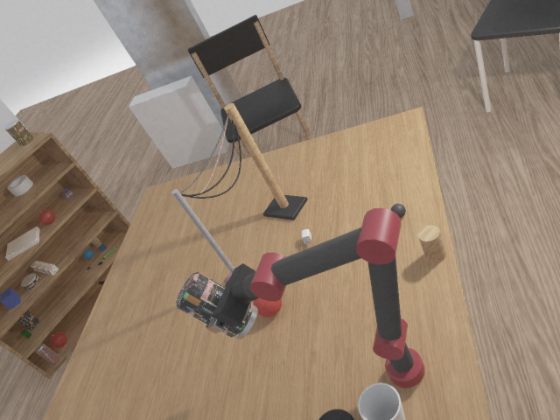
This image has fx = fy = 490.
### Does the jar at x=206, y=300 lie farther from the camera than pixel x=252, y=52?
no

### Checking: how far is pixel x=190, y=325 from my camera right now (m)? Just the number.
1.35

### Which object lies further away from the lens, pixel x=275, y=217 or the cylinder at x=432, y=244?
pixel x=275, y=217

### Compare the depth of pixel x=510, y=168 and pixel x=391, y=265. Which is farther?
pixel x=510, y=168

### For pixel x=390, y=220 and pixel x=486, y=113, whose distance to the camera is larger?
pixel x=486, y=113

